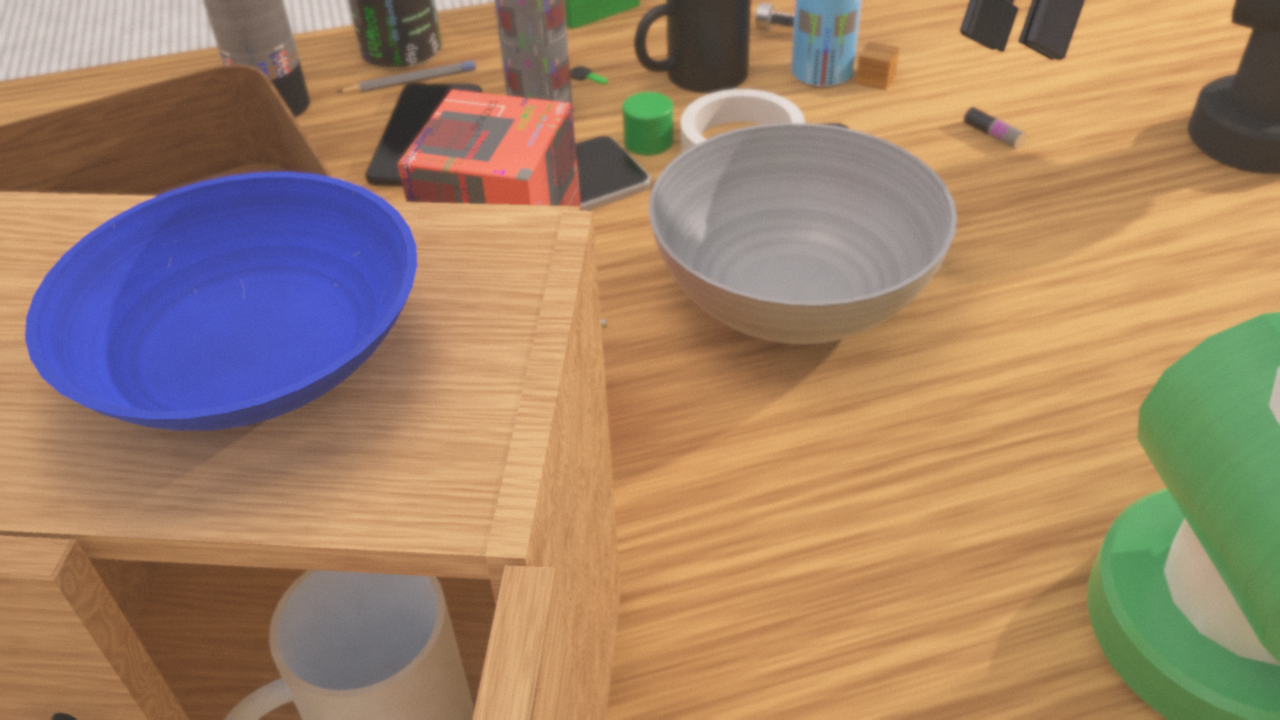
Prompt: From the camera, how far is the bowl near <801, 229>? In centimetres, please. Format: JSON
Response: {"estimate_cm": 78.7}

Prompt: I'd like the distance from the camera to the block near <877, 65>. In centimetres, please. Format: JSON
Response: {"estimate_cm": 92.8}

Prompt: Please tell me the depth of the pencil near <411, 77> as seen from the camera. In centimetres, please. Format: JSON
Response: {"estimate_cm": 96.7}

